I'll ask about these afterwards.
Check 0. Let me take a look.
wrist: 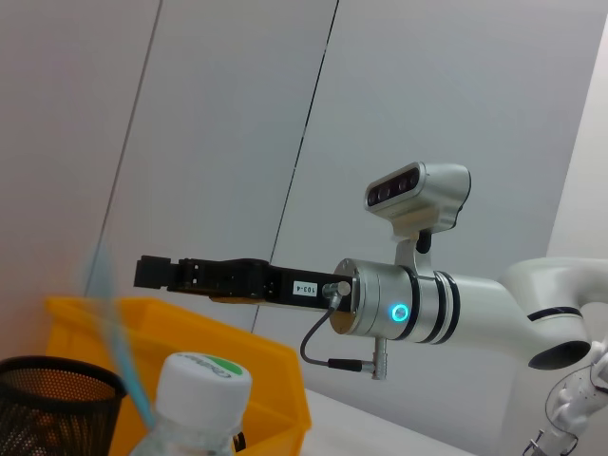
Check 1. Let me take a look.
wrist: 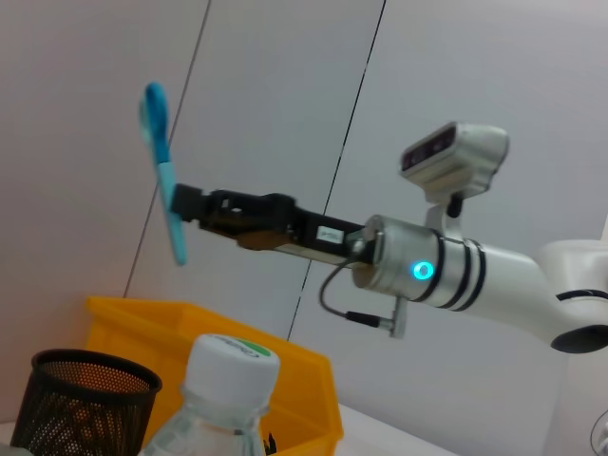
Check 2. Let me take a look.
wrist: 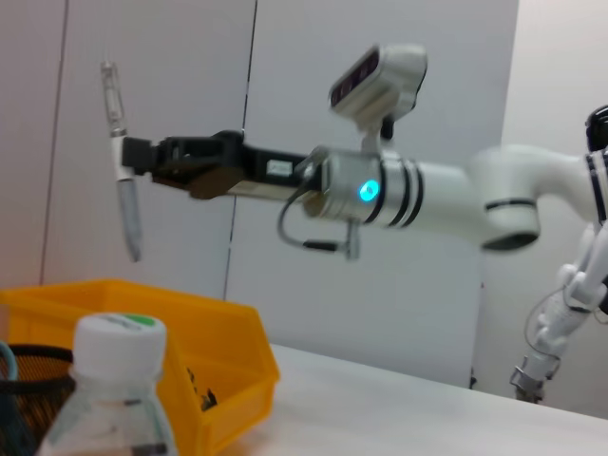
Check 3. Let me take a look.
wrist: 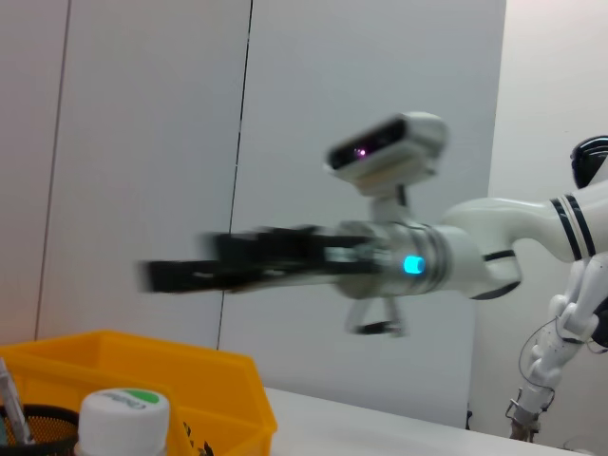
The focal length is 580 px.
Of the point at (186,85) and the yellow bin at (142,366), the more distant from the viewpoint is the point at (186,85).
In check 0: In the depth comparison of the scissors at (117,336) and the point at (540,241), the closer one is the scissors at (117,336).
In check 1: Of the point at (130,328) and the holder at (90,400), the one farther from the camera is the point at (130,328).
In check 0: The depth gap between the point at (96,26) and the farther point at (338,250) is 41.7cm.
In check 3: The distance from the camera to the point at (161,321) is 79.7cm.
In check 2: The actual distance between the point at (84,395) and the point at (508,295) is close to 224.0cm.
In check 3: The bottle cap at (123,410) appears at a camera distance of 20.3cm.
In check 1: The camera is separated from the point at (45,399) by 33.9cm.
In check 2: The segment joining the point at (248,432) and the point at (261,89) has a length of 56.0cm.
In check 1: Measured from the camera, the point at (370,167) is 93.3cm away.
